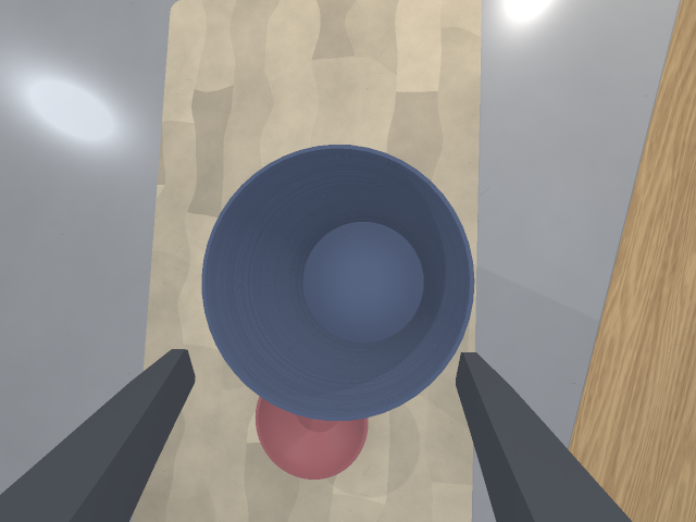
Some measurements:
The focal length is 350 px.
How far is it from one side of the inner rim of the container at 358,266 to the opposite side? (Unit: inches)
4.6
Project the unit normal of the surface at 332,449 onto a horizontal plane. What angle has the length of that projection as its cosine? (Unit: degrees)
44
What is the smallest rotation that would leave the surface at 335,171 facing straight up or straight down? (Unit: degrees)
88
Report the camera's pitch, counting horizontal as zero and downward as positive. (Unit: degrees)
82
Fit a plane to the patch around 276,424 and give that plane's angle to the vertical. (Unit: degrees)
42
